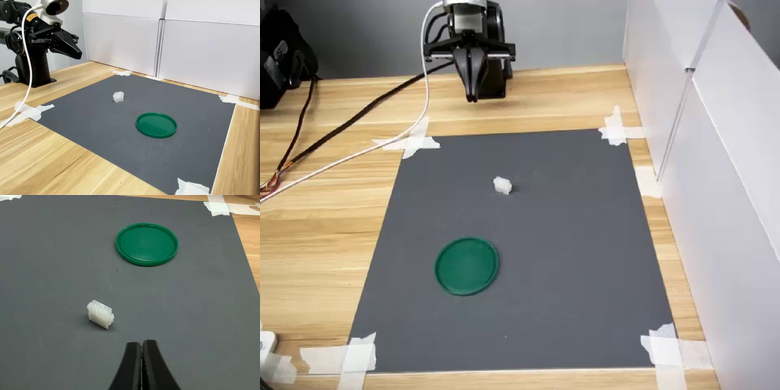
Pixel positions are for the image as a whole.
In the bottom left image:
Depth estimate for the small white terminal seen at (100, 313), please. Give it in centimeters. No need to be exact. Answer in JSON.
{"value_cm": 25}
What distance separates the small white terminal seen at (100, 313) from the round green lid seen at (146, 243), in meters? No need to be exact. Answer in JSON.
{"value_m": 0.14}
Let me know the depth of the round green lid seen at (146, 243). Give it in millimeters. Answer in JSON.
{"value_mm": 344}
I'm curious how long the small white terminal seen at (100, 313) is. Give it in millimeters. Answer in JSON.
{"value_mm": 32}
